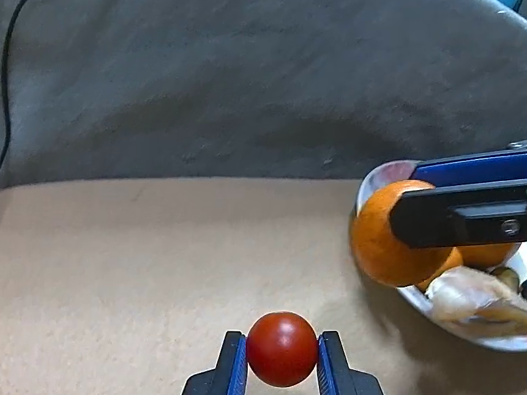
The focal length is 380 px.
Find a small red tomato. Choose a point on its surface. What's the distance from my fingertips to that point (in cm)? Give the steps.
Where the fingertips would meet: pixel (281, 343), depth: about 13.1 cm
Small red tomato: pixel (281, 350), depth: about 11.3 cm
Ahead = object depth - fingertip depth = 11.3 - 13.1 = -1.8 cm
Right of the fingertips: about 0.0 cm
Down from the fingertips: about -0.3 cm
Total distance = sqrt(ahead^2 + right^2 + down^2) = sqrt((-1.8)^2 + 0.0^2 + (-0.3)^2) = 1.8 cm
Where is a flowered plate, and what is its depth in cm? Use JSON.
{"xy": [525, 342], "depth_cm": 18.6}
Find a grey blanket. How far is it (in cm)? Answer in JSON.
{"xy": [198, 71], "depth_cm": 20.7}
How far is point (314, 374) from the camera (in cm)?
17.6
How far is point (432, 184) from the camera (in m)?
0.140
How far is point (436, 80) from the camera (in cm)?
25.8
